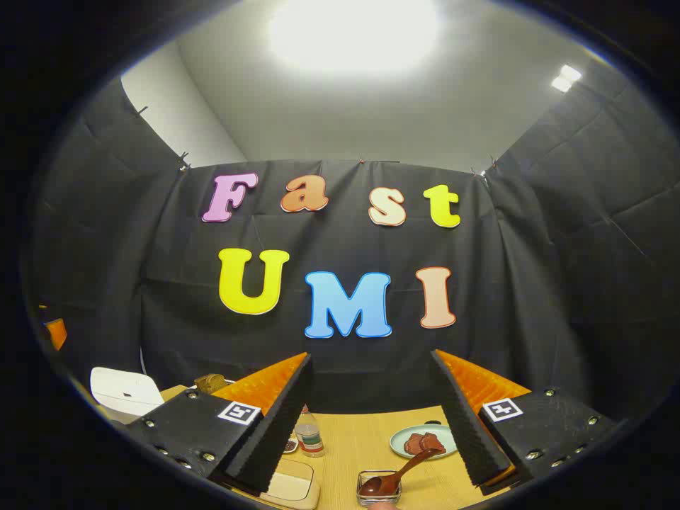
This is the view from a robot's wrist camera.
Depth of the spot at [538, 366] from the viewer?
51.2 centimetres
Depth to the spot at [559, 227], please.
58.4 centimetres
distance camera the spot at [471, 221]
106.8 centimetres
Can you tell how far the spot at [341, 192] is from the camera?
114.7 centimetres
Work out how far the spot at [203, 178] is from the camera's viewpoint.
116.4 centimetres
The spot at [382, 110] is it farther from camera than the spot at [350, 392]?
Yes
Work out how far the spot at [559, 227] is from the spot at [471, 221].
51.7 centimetres
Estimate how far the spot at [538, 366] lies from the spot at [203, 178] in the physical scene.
203.1 centimetres
